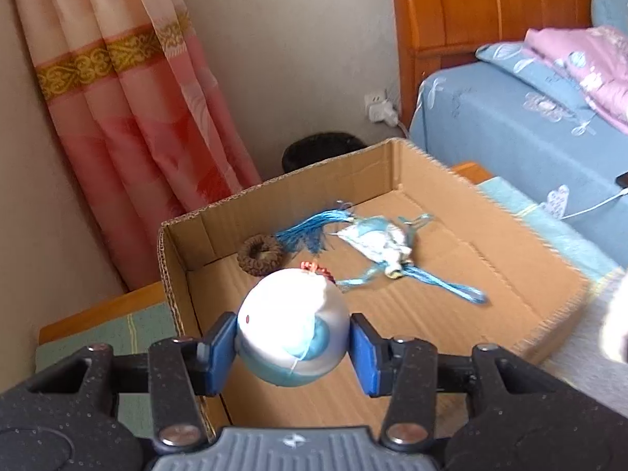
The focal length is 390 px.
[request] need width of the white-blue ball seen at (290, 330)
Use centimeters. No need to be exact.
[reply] 4 centimeters
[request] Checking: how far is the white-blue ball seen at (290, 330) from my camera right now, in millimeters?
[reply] 119 millimeters
